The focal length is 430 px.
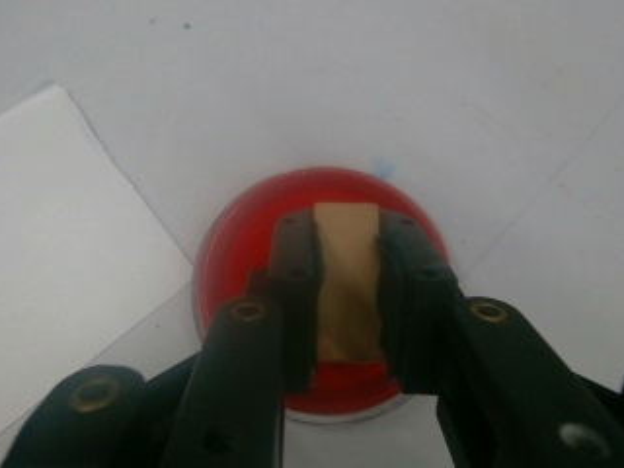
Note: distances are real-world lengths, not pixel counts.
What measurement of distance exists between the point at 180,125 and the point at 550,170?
143 mm

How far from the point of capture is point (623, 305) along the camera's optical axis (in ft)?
0.459

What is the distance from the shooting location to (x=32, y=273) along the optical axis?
0.140 meters

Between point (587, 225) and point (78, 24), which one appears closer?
point (587, 225)

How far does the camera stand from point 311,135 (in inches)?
6.47

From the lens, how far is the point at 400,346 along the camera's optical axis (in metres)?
0.081

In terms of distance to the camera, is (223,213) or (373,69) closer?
(223,213)

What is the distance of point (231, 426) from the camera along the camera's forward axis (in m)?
0.050

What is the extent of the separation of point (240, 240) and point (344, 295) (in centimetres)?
4.8

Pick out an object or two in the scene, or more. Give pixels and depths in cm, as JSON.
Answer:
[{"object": "paper", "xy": [4, 283], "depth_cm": 13.9}, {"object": "red dish", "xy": [233, 258], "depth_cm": 13.0}, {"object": "small tan block", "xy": [346, 283], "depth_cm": 9.7}]

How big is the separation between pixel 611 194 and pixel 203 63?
0.551 ft

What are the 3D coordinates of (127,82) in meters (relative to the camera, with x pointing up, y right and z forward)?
(0.062, -0.076, 0.174)

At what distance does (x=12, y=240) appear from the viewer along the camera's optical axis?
0.145 m

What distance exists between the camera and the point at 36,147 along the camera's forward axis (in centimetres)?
16.0

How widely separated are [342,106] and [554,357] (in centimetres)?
13.1

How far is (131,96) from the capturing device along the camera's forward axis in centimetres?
17.0

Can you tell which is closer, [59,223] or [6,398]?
[6,398]

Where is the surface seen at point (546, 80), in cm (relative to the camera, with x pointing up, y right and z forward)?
(6.4, 9.9, 17.7)
